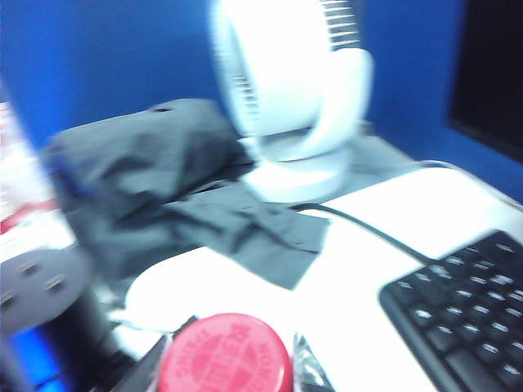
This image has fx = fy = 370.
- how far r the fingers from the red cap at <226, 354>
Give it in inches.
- 0.4 in.
